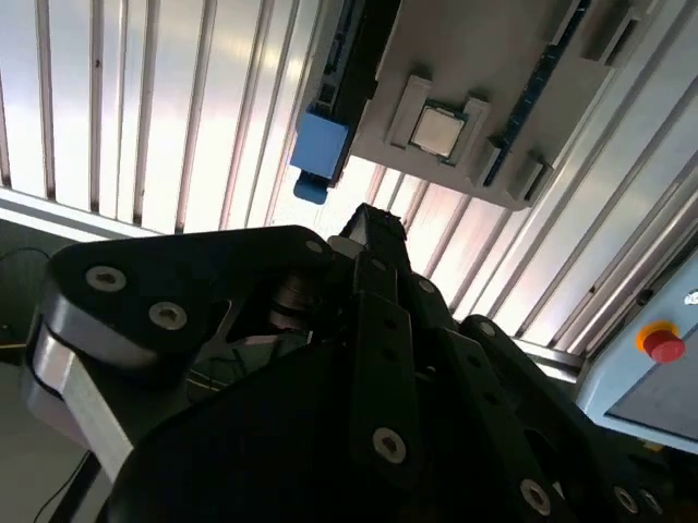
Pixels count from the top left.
The spot at x=423, y=265 appears at a camera distance of 16.4 in.
The direct distance between the spot at x=504, y=157 and the spot at x=413, y=332 works out to 9.9 in.
Looking through the camera, the spot at x=586, y=99 is about 12.8 in away.
In terms of distance to the camera, between the spot at x=565, y=337 and the spot at x=504, y=157 the larger belongs to the spot at x=565, y=337.
The spot at x=220, y=116 is at a depth of 13.9 in.
Between the spot at x=565, y=337 and the spot at x=423, y=265, the distance is 7.0 in.
Measured in 3D, the distance from the spot at x=141, y=380 to the spot at x=586, y=99 is 14.2 in.
In terms of distance to the camera, between the spot at x=141, y=380 and the spot at x=413, y=332 the larger belongs to the spot at x=413, y=332.
